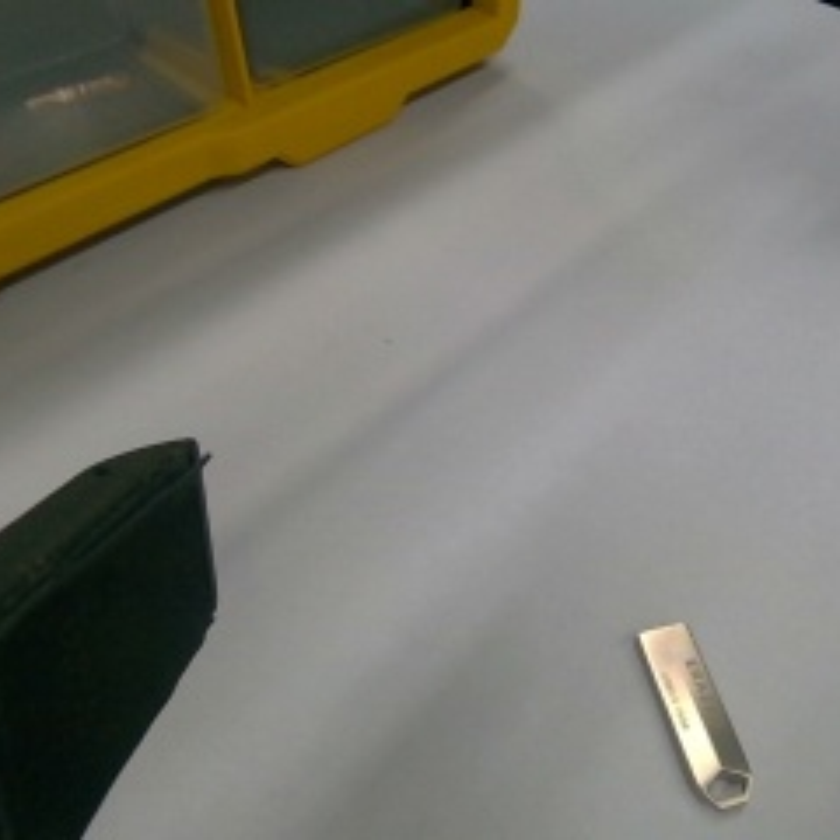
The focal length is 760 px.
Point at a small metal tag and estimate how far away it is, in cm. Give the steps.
Location: (694, 712)
Edges: (671, 727), (723, 705)
Apparent span = √((723 - 671)² + (727 - 705)²) = 56 px
Actual span ≈ 1.2 cm
Depth = focal length · actual span / apparent span = 760 · 1.2 / 56 = 16.3 cm
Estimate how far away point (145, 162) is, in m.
0.236
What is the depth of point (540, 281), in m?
0.251
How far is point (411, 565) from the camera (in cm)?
18.1
